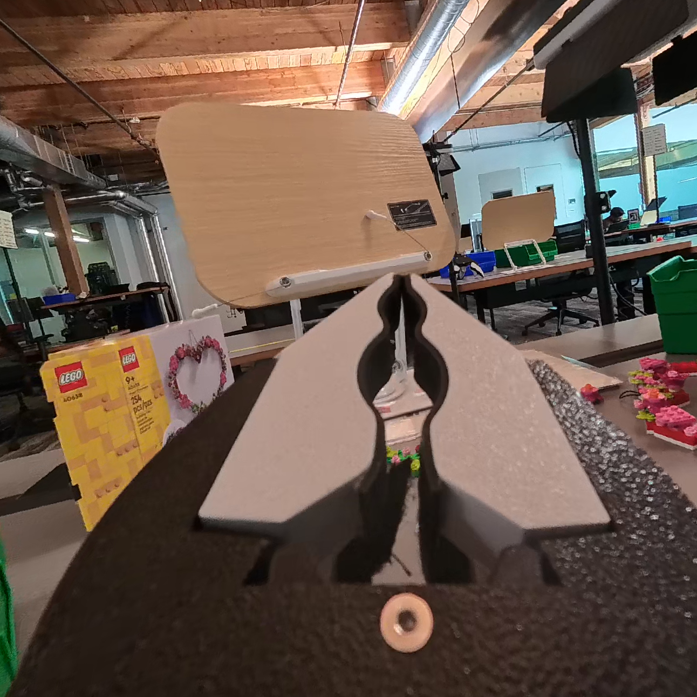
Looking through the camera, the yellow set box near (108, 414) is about 15.6 inches away.
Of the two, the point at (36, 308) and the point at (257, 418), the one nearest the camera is the point at (257, 418).
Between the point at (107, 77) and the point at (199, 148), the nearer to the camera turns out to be the point at (199, 148).
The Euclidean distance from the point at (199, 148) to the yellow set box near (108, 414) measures 11.1 inches.
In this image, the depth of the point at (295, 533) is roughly 2.6 inches.
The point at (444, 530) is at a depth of 3.0 inches.
